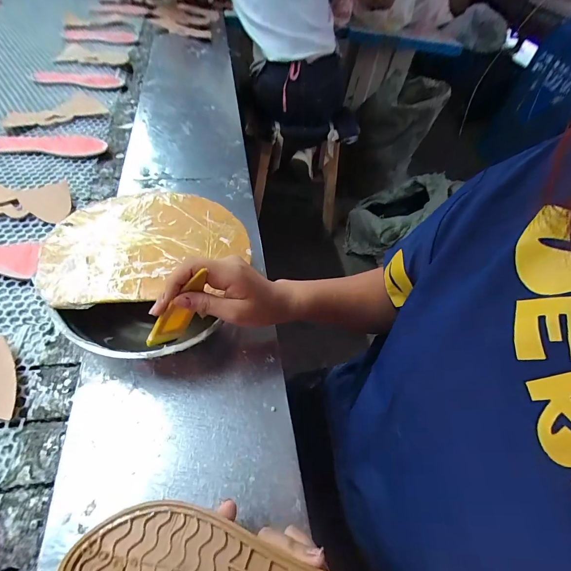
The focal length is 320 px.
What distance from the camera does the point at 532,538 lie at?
0.189 metres

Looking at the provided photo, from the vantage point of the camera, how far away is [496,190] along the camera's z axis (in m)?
0.239

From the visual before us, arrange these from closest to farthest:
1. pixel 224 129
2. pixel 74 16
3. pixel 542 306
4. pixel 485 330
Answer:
pixel 542 306 < pixel 485 330 < pixel 224 129 < pixel 74 16

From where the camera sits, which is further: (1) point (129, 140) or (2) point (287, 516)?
(1) point (129, 140)

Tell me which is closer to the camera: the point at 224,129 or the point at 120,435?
the point at 120,435

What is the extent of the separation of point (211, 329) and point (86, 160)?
515 mm

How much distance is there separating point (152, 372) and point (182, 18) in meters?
1.264

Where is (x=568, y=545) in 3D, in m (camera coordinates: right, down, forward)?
(0.155, 0.143, 0.175)

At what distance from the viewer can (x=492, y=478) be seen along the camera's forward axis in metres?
0.212

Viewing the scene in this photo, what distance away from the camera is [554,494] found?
0.182 m

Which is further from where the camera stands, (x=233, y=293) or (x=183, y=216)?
(x=183, y=216)

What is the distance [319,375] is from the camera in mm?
552

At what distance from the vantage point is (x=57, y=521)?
10.68 inches

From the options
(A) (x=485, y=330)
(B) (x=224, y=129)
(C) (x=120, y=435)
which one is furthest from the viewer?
(B) (x=224, y=129)

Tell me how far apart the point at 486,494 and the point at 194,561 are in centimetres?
21.4

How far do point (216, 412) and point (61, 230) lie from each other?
0.960ft

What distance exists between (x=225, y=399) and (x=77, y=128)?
713 millimetres

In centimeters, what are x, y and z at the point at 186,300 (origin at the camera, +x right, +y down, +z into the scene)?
(-9.2, 1.4, 28.9)

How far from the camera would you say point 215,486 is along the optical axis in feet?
0.989

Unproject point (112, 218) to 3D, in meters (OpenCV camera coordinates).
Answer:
(-0.229, -0.087, 0.416)

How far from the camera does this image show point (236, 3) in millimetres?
1133

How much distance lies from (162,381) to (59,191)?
1.425 ft

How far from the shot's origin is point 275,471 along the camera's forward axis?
31.7 centimetres
